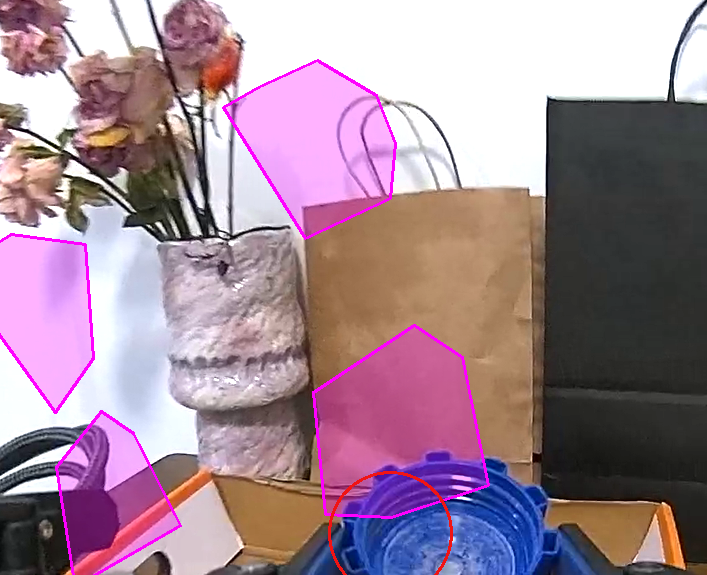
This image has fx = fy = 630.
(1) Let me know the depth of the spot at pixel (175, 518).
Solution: 400 mm
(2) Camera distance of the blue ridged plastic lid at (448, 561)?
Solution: 130 mm
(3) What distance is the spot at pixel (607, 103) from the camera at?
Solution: 379 mm
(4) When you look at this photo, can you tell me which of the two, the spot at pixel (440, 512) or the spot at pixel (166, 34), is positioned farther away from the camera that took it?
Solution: the spot at pixel (166, 34)
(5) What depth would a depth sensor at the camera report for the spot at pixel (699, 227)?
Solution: 357 mm
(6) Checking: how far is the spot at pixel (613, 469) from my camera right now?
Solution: 393 mm
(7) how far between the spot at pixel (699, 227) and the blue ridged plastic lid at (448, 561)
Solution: 319 mm
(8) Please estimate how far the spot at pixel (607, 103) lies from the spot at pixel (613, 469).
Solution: 253 mm
